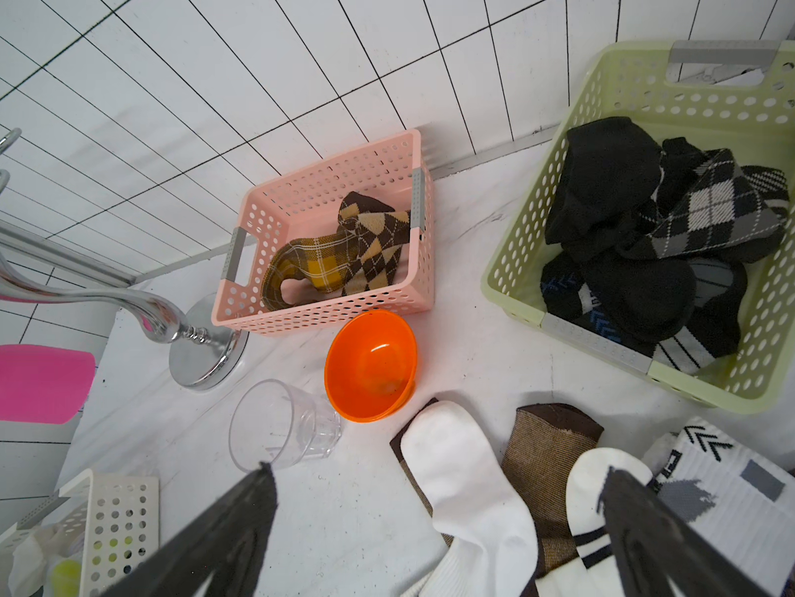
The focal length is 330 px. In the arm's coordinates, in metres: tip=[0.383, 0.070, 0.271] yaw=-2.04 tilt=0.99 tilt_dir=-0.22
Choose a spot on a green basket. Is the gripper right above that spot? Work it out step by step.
Green basket: pixel (517, 228)
Going straight down, the gripper lands at: (537, 488)
Error right in the picture ~ 0.015 m, after correcting for the viewing angle (in raw pixels, the point is left of the landing spot)
Error up in the picture ~ 0.206 m
Picture right, in the arm's axes = (cos(yaw), sin(yaw)) = (cos(-2.04), sin(-2.04)) = (-0.452, -0.892)
Picture up, in the arm's axes = (-sin(yaw), cos(yaw)) = (0.892, -0.452)
Move = error right * picture right + error up * picture up = 0.015 * (-0.452, -0.892) + 0.206 * (0.892, -0.452) = (0.177, -0.106) m
Goal = tip + move = (0.383, 0.070) + (0.177, -0.106) = (0.560, -0.036) m
Distance to move = sqrt(0.177**2 + (-0.106)**2) = 0.206 m
Lined up (within 0.02 m)? 0.206 >= 0.02, so no
